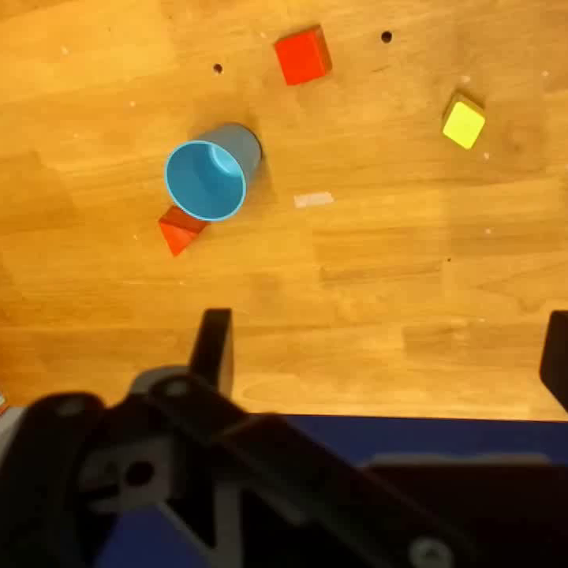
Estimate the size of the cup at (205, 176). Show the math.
Actual size ≈ 9.4 cm
Edge pixels: (190, 214), (229, 123)
Size in the image = √((229 - 190)² + (214 - 123)²) = 99 px
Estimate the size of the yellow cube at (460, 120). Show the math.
Actual size ≈ 3.1 cm
Edge pixels: (446, 113), (480, 130)
Size in the image = √((480 - 446)² + (130 - 113)²) = 38 px
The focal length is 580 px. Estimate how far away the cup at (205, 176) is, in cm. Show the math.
Depth = focal length · actual size / size in the image = 580 · 9.4 / 99 = 55.1 cm
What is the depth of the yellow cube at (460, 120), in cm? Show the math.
Depth = focal length · actual size / size in the image = 580 · 3.1 / 38 = 47.3 cm
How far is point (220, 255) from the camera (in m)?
0.66
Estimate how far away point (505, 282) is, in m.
0.58
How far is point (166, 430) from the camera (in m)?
0.11
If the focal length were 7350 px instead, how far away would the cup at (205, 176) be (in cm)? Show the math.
Depth = focal length · actual size / size in the image = 7350 · 9.4 / 99 = 697.9 cm
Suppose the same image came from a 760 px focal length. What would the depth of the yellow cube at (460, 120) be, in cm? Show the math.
Depth = focal length · actual size / size in the image = 760 · 3.1 / 38 = 62.0 cm
